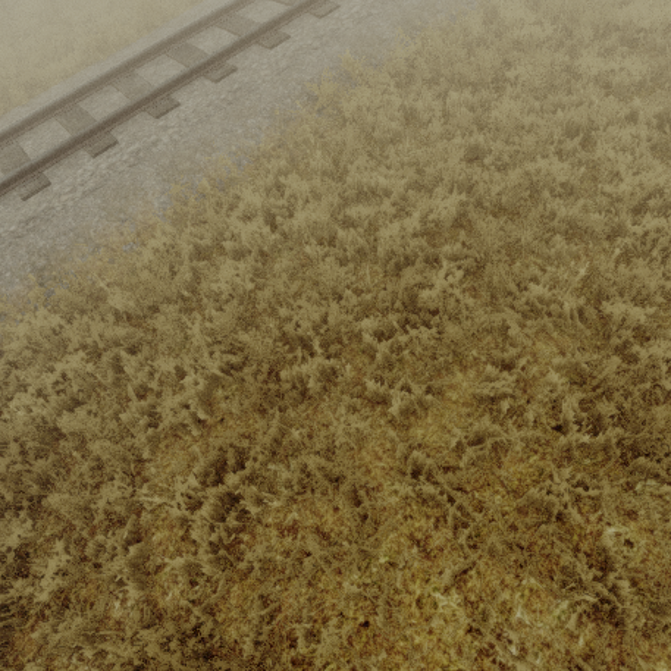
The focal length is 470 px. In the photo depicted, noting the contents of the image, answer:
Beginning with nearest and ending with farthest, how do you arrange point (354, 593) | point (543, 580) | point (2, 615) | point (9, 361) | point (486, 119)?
point (543, 580), point (354, 593), point (2, 615), point (9, 361), point (486, 119)

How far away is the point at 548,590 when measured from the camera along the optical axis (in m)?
3.67

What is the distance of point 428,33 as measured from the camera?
25.9 ft

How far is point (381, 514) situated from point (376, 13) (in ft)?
28.9

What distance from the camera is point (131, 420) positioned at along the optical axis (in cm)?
537

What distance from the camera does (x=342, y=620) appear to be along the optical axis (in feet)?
13.5

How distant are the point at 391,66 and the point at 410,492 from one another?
22.5 feet

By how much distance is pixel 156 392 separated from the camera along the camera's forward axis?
5607 mm

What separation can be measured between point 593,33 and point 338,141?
4.37 metres

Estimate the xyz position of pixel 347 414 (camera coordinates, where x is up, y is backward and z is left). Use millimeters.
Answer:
(-796, -4824, -125)

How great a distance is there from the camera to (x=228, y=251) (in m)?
6.53

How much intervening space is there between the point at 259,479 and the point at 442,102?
19.9 ft

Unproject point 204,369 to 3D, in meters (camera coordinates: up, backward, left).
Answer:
(-0.37, -5.37, 1.47)

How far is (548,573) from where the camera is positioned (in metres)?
3.96

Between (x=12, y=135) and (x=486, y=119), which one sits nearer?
(x=486, y=119)

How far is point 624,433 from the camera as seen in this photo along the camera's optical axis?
428cm

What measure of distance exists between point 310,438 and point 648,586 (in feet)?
10.4

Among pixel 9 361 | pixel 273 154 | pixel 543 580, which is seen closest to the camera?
pixel 543 580

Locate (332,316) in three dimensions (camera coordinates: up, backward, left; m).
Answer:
(0.22, -5.18, 0.03)

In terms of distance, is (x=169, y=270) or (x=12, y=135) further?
(x=12, y=135)

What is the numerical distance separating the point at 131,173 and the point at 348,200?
11.5 ft

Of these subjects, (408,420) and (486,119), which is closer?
(408,420)

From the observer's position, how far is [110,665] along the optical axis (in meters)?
4.32
